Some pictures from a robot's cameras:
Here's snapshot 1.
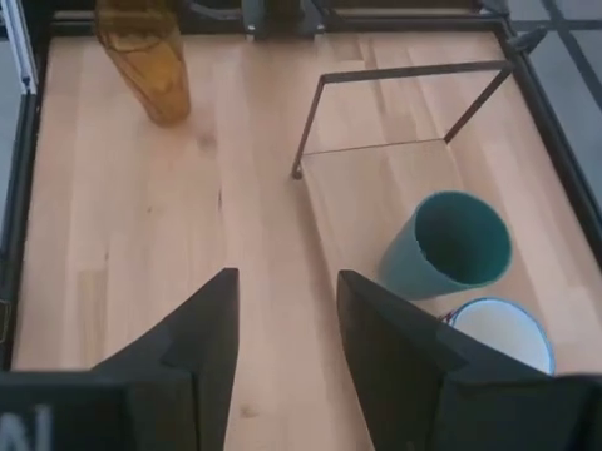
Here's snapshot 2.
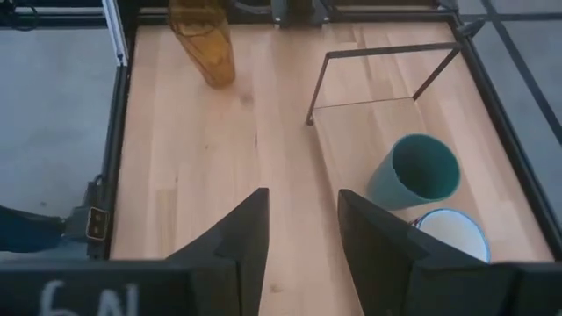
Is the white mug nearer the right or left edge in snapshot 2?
right
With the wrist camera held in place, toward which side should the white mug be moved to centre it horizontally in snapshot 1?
left
